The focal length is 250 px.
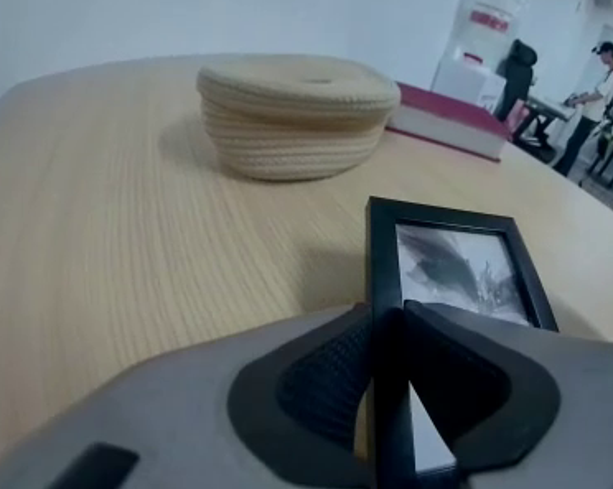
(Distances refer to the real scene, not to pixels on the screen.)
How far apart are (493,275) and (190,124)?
1.205 ft

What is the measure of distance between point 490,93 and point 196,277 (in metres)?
1.46

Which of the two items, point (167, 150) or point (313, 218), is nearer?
point (313, 218)

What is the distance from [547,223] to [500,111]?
201.0 cm

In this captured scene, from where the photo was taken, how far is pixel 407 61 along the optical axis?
88.4 cm

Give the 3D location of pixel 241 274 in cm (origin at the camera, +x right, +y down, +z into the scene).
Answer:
(-4.5, 2.1, 18.1)

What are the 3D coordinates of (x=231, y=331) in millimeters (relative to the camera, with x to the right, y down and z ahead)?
(-45, 52, 156)

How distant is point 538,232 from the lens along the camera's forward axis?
220mm

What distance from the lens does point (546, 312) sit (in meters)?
0.10

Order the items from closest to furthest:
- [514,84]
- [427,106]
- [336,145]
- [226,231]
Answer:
[226,231]
[336,145]
[427,106]
[514,84]

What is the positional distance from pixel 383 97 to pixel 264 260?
0.18 metres

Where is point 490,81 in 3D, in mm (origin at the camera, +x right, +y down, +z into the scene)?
(880, -785, 822)

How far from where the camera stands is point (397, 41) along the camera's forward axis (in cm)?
78.0

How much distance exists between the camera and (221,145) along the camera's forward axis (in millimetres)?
221

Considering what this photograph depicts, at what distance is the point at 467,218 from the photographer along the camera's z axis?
0.397 ft

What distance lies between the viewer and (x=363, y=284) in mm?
179

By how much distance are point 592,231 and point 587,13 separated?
5084 mm

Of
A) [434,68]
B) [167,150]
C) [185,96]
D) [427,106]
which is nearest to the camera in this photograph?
[167,150]

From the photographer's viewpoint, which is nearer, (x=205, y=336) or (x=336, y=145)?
(x=205, y=336)

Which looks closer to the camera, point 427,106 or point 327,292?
point 327,292

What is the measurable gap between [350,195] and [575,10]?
14.257 ft

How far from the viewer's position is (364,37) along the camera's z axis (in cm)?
71.6

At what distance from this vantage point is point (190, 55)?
56.3 cm
